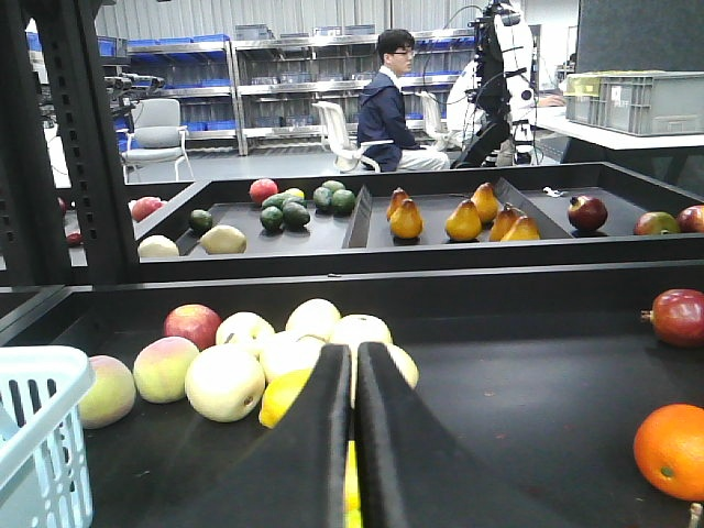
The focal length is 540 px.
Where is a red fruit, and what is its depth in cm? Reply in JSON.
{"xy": [675, 316], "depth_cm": 68.6}
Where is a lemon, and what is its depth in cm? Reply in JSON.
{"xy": [284, 389], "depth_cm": 56.9}
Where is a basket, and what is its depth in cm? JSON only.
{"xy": [45, 486], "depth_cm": 39.6}
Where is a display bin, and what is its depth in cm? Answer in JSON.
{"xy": [326, 235], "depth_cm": 126.8}
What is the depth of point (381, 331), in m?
0.67
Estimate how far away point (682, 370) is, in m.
0.67
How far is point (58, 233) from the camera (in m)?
0.91
